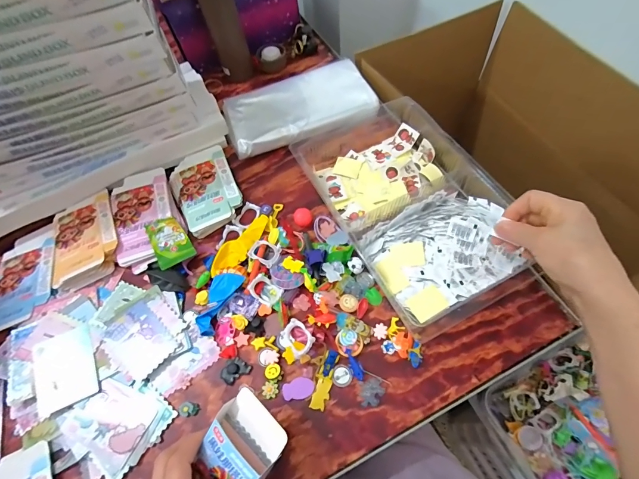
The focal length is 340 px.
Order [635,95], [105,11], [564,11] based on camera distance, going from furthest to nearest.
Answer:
[564,11]
[635,95]
[105,11]

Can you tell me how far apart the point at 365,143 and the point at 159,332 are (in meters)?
0.423

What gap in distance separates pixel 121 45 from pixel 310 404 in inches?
18.43

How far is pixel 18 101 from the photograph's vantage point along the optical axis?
1.327 ft

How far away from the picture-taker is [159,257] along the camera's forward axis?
459 millimetres

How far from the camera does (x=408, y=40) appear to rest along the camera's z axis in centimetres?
67.9

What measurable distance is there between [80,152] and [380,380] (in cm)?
51.5

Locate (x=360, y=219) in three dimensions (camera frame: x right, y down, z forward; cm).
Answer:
(5.9, -2.8, 48.4)

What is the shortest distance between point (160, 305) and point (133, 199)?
184mm

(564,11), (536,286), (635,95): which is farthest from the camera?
(564,11)

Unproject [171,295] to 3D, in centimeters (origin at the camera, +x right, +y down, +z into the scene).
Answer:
(-19.7, 7.5, 45.3)

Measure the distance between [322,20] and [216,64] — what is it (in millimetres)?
474

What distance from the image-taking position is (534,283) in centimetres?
43.1

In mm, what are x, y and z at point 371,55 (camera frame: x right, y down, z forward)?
(102, -359, 661)

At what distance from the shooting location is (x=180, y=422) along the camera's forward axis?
0.385 meters

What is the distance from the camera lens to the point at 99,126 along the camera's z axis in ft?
1.543

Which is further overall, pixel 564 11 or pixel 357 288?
pixel 564 11

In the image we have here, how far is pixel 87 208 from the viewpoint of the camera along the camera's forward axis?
521 mm

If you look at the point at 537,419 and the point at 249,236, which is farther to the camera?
the point at 537,419

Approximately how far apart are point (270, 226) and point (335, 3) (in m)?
0.748

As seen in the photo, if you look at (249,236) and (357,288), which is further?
(249,236)

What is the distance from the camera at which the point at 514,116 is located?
792 millimetres

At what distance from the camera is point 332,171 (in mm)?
532
